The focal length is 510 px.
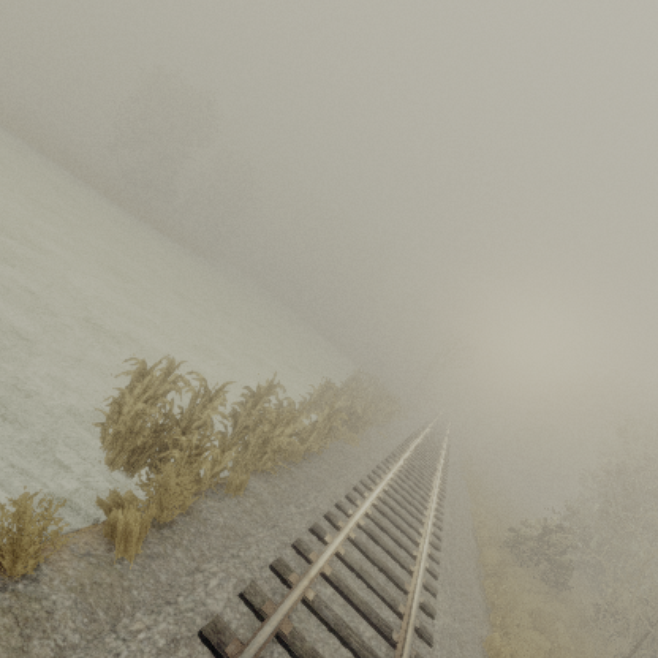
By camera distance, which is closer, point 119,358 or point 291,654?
point 291,654

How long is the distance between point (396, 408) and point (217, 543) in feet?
71.6

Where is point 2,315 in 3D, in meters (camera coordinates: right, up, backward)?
(-6.68, 0.28, -9.88)

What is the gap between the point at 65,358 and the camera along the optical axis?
10.2 meters

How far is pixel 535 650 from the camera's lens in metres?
11.8

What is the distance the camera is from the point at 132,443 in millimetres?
7567

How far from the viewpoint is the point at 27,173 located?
1004 inches

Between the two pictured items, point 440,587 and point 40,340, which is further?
point 440,587

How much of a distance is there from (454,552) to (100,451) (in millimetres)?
10449

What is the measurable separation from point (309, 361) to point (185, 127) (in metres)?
25.7

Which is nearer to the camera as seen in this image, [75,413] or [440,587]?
[75,413]

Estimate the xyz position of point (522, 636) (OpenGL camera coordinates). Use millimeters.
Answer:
(4486, -7191, -12593)

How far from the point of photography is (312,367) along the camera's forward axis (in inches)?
1313

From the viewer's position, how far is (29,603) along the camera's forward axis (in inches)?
162

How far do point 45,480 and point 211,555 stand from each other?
2.51 m

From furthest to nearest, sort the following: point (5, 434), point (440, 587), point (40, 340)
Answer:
point (440, 587)
point (40, 340)
point (5, 434)

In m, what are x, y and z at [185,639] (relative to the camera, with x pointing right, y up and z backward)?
(-1.35, -2.88, -4.77)

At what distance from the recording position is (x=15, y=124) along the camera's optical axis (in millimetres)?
34841

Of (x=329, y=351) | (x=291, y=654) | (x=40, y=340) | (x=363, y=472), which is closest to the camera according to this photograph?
(x=291, y=654)

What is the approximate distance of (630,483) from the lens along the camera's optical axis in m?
24.1
